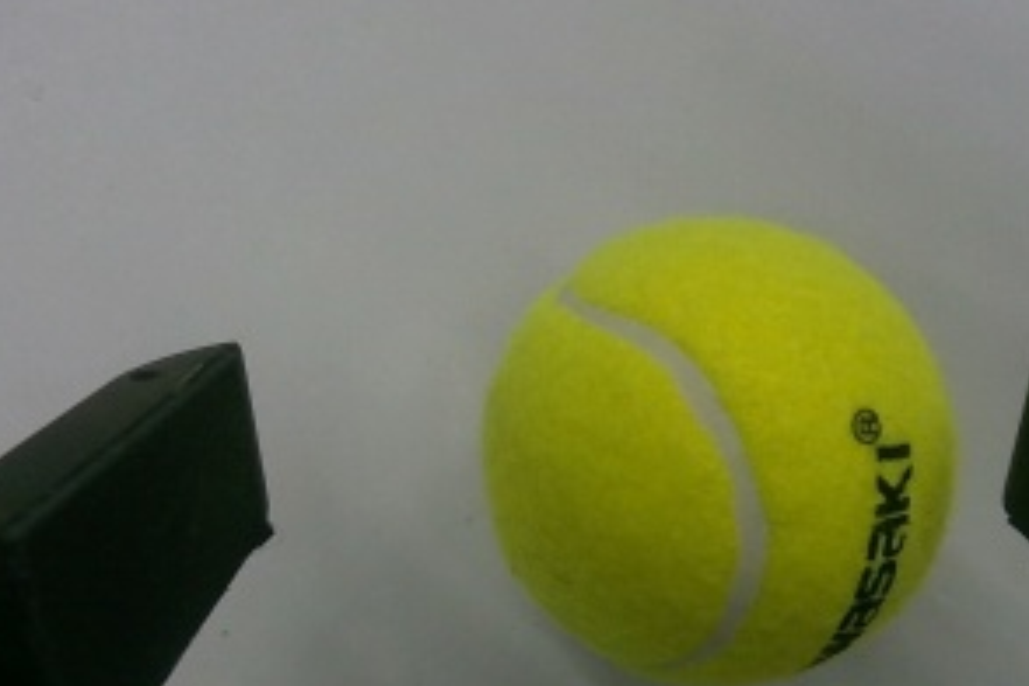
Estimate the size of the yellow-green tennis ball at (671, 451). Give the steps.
True span ≈ 6.0 cm
Edge pixels: (484, 451), (953, 451)
Span in the image = 953 − 484 = 469 px
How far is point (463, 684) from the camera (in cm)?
14.3
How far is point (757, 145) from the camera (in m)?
0.163
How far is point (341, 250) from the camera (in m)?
0.168
